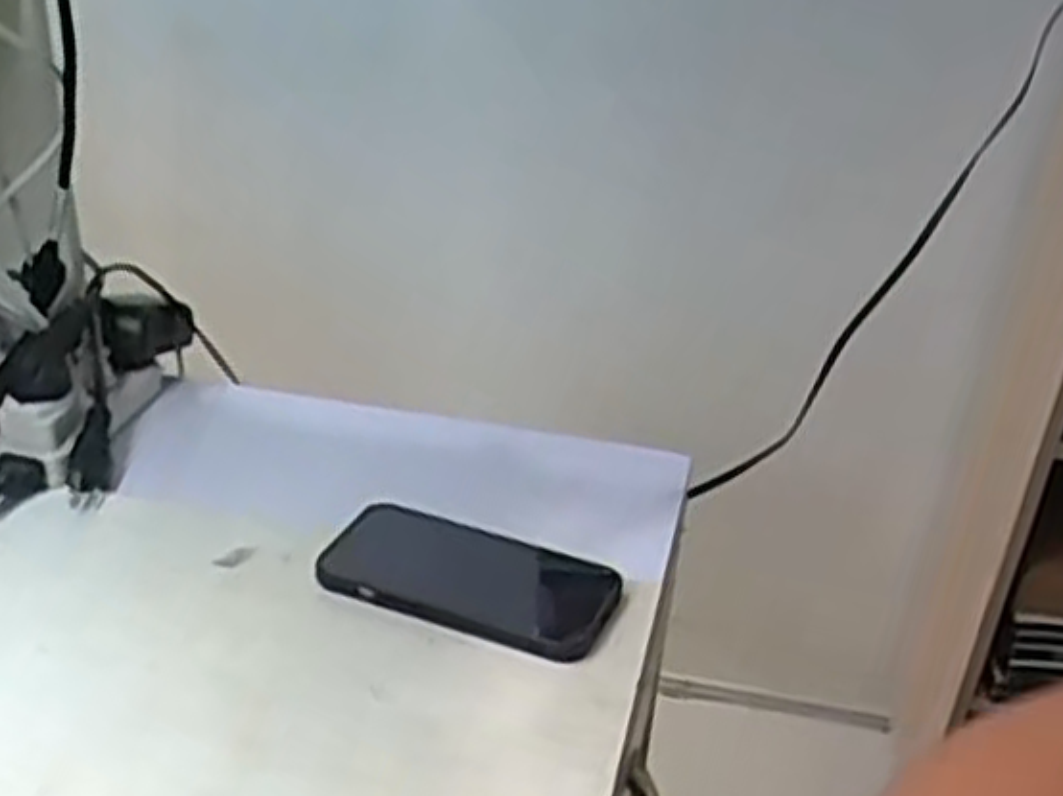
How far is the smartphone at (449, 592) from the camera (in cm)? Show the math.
Edge pixels: (328, 543), (607, 625)
Real size parallel to the image plane ≈ 15.0 cm
Size in pixels = √((607 - 328)² + (625 - 543)²) = 291 px
Focal length ≈ 1330 px
Depth = focal length × real size / size in pixels = 1330 × 15.0 / 291 = 68.6 cm
